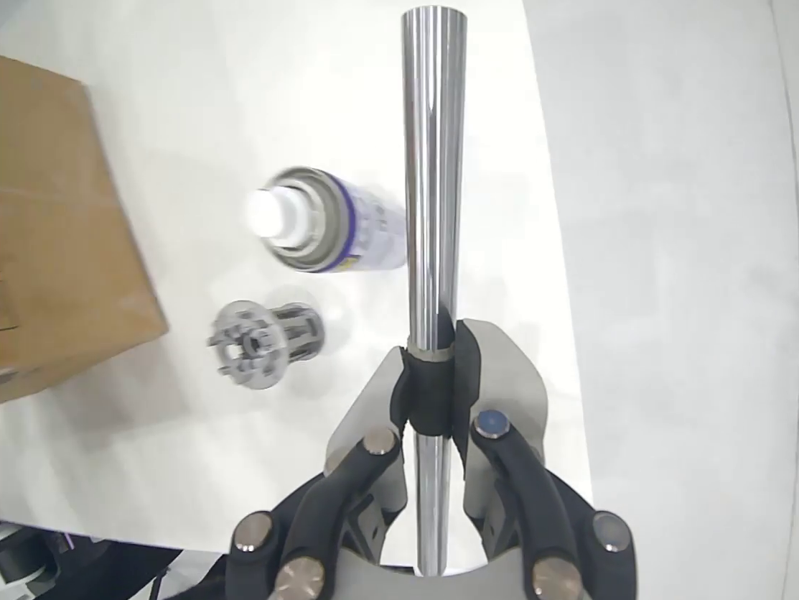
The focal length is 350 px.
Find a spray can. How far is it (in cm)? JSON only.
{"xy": [316, 221], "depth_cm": 14.2}
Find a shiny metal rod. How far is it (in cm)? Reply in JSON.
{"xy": [431, 31], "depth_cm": 8.1}
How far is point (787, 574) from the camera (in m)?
0.771
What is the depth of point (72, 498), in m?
0.437
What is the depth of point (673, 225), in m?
0.716
